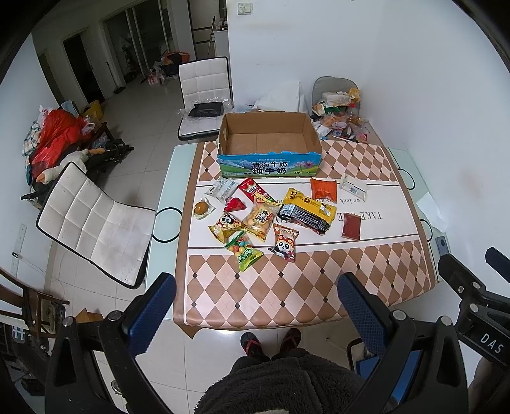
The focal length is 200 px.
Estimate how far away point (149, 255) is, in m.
0.527
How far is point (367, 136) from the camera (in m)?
1.133
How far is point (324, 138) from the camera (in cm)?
113.4
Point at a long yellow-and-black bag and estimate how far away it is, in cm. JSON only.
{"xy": [308, 212], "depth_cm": 57.1}
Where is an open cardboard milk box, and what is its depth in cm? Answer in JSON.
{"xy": [269, 143], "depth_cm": 72.5}
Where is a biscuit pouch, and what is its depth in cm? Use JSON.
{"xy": [260, 218], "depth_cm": 57.9}
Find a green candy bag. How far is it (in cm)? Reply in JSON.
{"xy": [244, 250], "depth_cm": 53.3}
